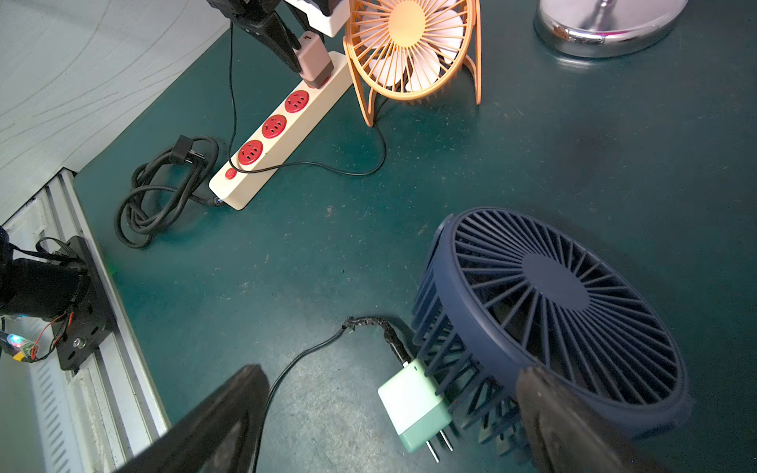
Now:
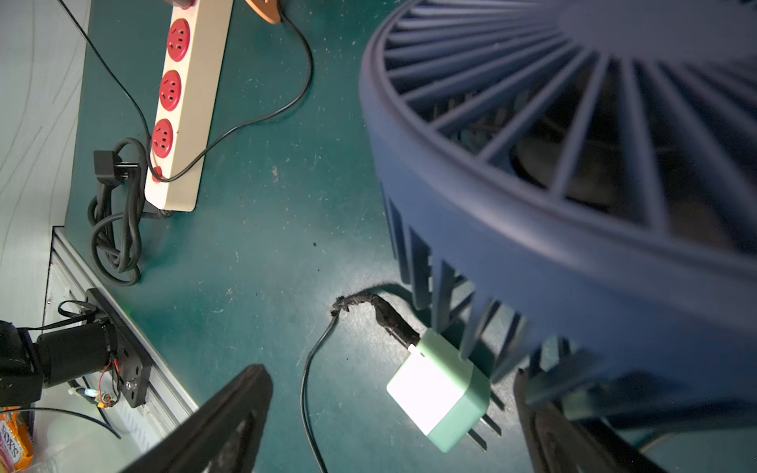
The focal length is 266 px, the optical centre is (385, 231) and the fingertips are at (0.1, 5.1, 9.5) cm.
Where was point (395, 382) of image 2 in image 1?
[386, 386]
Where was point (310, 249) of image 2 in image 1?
[338, 273]
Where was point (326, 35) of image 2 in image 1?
[400, 145]
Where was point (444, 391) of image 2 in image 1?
[424, 399]
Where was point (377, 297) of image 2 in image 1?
[387, 322]
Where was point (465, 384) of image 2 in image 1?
[440, 397]
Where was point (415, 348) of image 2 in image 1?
[409, 364]
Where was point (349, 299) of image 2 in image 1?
[361, 319]
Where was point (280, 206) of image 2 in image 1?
[324, 234]
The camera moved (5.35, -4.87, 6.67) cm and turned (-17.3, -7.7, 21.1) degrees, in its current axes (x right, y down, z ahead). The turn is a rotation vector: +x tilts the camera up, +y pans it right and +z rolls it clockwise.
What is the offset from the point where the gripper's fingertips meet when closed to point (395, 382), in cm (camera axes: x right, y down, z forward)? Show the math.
Same point in image 1: (386, 386)
Lens distortion: small
Corrected for the turn = (386, 386) rotated by (17.3, 7.7, -21.1) degrees = (456, 280)
Disparity in y = 280 - 382 = -102 px
Pixels from centre = 280 - 231 = 49 px
Depth = (focal length · move down - pixels from centre · move ahead) / disparity = (266 · (-4.87) - 49 · 6.67) / (-102) = (-1295.42 - 326.83) / (-102) = -1622.25 / (-102) = 15.9 cm
Right of the camera ≈ 0.6 cm
Down from the camera ≈ 8.4 cm
From the fingertips = (right, down, depth) - fingertips = (0.6, 8.4, 15.9) - (0.1, 5.1, 9.5) = (0.5, 3.3, 6.4) cm
Would the fingertips close on that exact spot? no
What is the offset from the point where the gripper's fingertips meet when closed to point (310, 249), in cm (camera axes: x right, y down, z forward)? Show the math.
Same point in image 1: (338, 273)
Lens distortion: small
Corrected for the turn = (338, 273) rotated by (17.3, 7.7, -21.1) degrees = (377, 201)
Disparity in x = 377 - 310 = 67 px
Pixels from centre = 377 - 385 = -8 px
Depth = (focal length · move right - pixels from centre · move ahead) / disparity = (266 · 5.35 - (-8) · 6.67) / 67 = (1423.1 - (-53.36)) / 67 = 1476.46 / 67 = 22.0 cm
Right of the camera = (x - centre x) · depth / focal length = (310 - 385) · 22.0 / 266 = -6.2 cm
Down from the camera = (y - centre y) · depth / focal length = (249 - 231) · 22.0 / 266 = 1.5 cm
From the fingertips = (right, down, depth) - fingertips = (-6.2, 1.5, 22.0) - (0.1, 5.1, 9.5) = (-6.3, -3.6, 12.5) cm
Would the fingertips close on that exact spot? no
